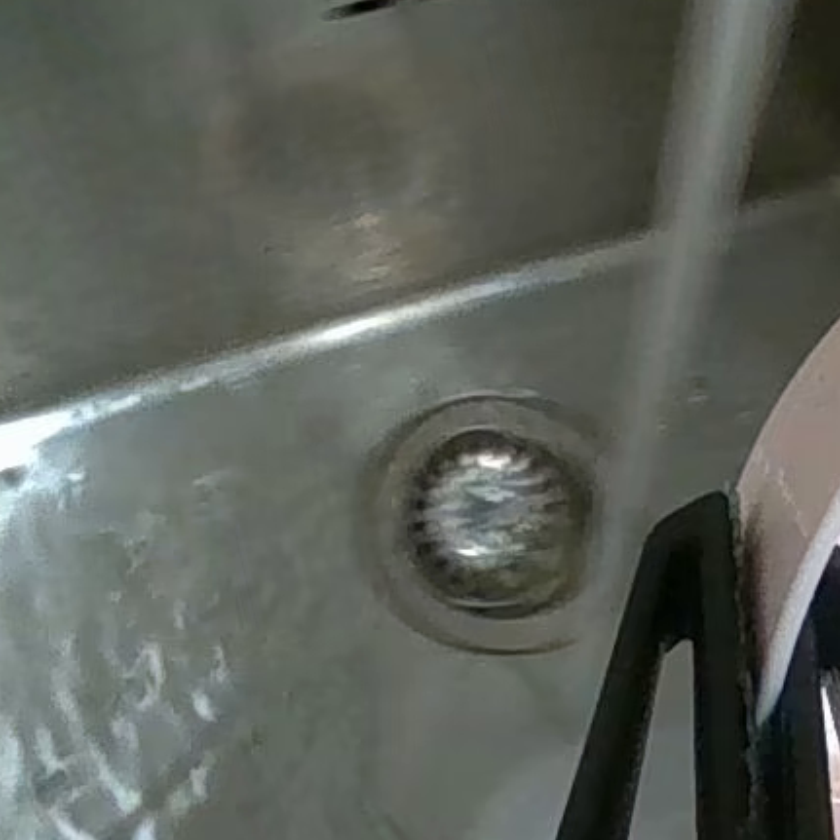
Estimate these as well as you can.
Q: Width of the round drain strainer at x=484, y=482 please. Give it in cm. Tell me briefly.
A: The round drain strainer at x=484, y=482: about 9.2 centimeters.
